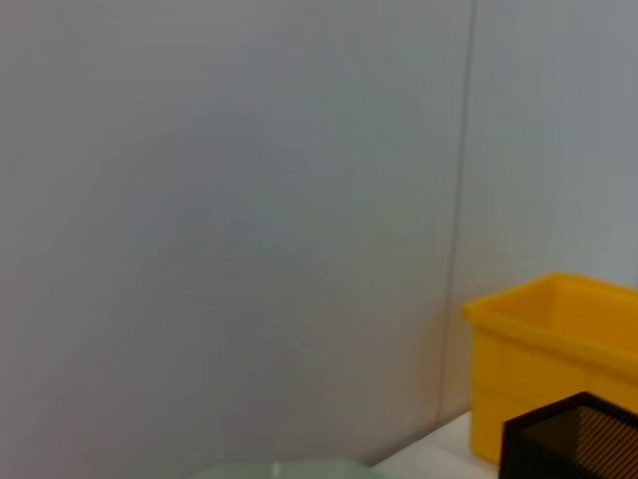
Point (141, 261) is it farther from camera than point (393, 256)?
No

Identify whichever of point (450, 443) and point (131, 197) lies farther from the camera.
Point (450, 443)

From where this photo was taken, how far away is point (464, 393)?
63.4cm

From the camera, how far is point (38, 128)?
32.3cm

